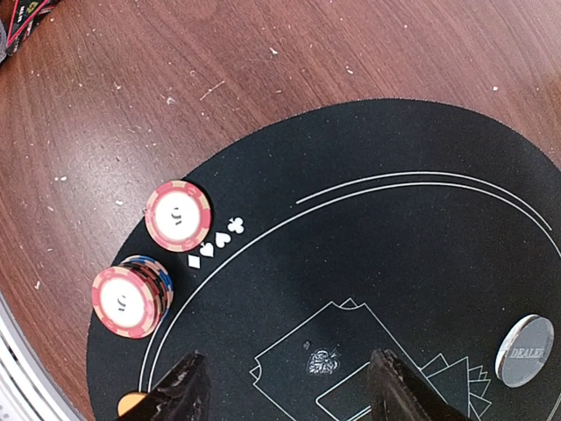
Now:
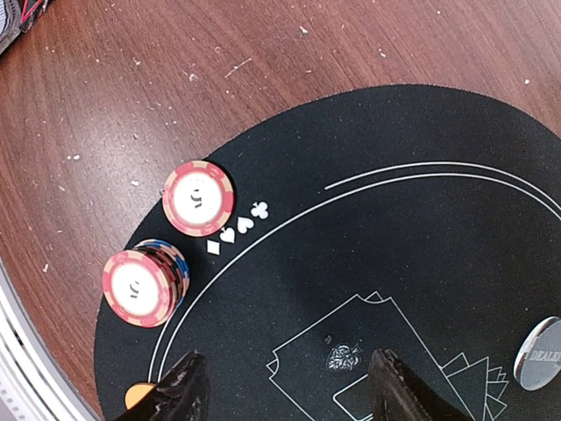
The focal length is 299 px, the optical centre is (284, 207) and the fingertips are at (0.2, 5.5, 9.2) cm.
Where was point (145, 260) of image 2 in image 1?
[131, 275]
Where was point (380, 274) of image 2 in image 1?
[353, 282]
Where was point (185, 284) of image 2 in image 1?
[169, 297]
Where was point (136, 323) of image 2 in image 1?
[124, 334]
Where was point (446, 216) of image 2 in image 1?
[416, 223]
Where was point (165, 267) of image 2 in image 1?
[149, 281]
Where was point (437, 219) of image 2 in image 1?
[407, 227]
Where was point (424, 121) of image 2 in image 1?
[391, 134]
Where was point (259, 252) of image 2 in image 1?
[236, 264]
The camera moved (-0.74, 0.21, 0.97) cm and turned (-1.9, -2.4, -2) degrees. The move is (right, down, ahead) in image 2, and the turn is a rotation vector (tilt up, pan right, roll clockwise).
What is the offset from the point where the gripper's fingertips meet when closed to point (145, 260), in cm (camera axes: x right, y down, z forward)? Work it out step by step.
Match in image 1: (131, 275)
Lens distortion: too large to triangulate
Depth by eye ≈ 12.9 cm
Right of the camera ≈ -6.5 cm
Down from the camera ≈ 2.5 cm
Offset = (right, down, depth) − fingertips = (-6.5, 2.5, 12.9) − (0.2, 5.5, 9.2) = (-6.7, -3.0, 3.7) cm
Between the fingers? no
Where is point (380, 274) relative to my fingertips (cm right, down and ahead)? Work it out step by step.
Match in image 1: (353, 282)
Lens distortion: too large to triangulate
Depth by eye ≈ 15.4 cm
Right of the camera ≈ 5.2 cm
Down from the camera ≈ 3.6 cm
Offset = (right, down, depth) − fingertips = (5.2, 3.6, 15.4) − (0.2, 5.5, 9.2) = (5.0, -1.9, 6.2) cm
Between the fingers? no
